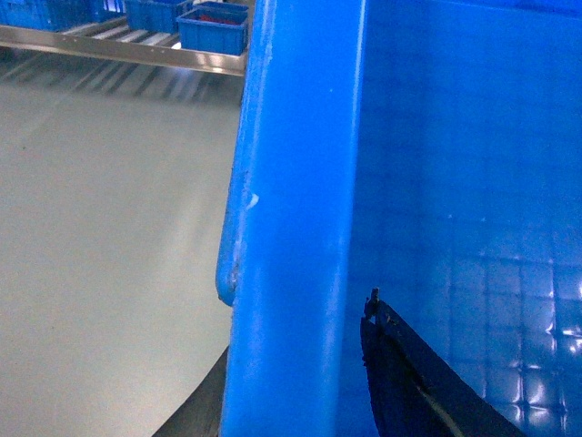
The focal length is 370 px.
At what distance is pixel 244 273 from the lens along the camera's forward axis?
6.1cm

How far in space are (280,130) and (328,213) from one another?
0.056 ft

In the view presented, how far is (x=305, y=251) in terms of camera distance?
63 millimetres

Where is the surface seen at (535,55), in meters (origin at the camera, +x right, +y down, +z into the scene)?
(0.158, -0.116, 0.245)

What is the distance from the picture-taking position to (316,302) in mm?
63

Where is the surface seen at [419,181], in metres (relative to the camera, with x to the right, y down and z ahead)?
(0.073, -0.028, 0.224)

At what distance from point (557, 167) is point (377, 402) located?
0.223 m

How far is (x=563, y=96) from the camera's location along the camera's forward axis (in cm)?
24.3

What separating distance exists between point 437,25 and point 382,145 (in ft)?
0.311

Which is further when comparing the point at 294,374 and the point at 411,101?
the point at 411,101

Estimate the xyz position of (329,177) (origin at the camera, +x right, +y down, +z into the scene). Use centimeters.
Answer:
(0.5, -0.9, 6.5)

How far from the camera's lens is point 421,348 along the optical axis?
0.257 ft

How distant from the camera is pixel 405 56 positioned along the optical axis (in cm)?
23.8

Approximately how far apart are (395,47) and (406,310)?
0.168 m

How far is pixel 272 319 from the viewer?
6.1cm

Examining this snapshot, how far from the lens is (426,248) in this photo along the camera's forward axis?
215 mm

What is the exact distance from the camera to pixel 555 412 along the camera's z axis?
8.02 inches

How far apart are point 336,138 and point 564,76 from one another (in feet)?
0.860

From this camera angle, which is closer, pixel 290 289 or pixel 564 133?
pixel 290 289

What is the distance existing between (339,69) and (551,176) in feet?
0.737

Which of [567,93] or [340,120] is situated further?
[567,93]
